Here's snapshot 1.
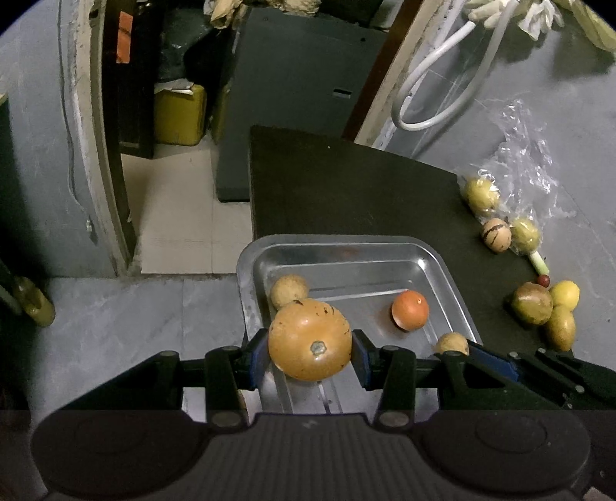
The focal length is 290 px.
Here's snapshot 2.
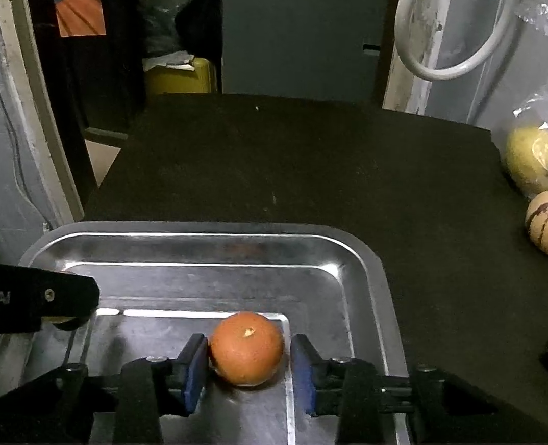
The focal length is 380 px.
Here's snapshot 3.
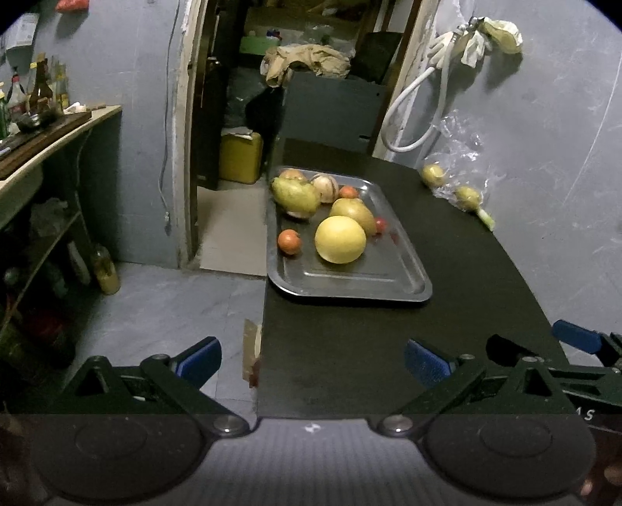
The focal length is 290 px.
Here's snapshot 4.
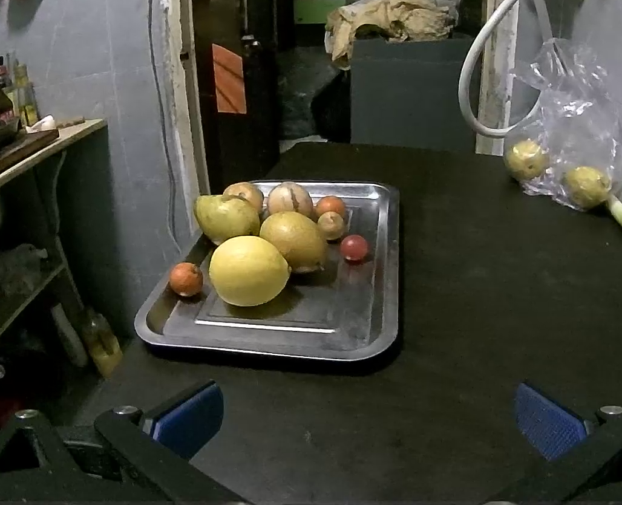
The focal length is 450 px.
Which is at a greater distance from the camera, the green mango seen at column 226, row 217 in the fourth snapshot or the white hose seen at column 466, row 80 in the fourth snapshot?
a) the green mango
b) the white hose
b)

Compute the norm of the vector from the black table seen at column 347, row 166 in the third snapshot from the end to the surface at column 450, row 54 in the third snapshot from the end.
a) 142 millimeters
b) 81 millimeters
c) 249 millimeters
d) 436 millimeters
d)

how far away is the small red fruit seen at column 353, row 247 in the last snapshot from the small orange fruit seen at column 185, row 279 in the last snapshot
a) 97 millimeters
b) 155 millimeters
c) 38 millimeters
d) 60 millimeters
b)

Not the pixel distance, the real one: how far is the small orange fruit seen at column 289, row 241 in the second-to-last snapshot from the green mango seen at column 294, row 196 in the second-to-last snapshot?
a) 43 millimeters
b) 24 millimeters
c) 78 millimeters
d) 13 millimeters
c)

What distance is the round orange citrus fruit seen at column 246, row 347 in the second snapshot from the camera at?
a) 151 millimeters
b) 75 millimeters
a)

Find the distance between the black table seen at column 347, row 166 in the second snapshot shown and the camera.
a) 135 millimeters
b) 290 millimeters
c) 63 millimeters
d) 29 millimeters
b)

